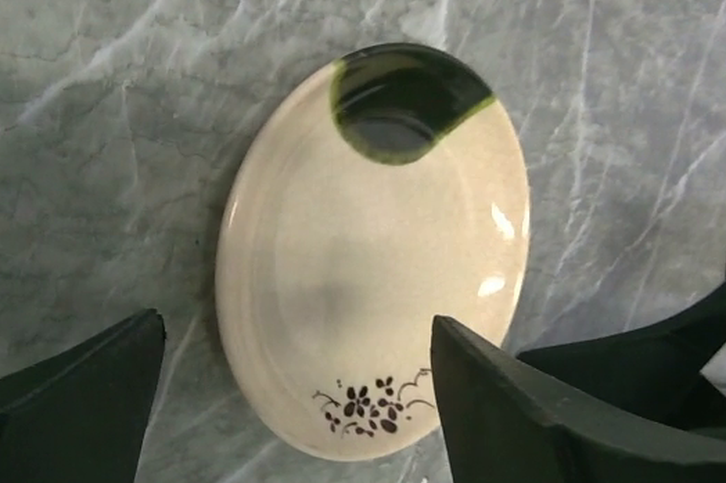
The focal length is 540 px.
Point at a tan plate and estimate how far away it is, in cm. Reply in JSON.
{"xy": [377, 216], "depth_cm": 20.5}
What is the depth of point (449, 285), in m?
0.237
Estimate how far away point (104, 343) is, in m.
0.115
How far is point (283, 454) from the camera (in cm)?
20.4
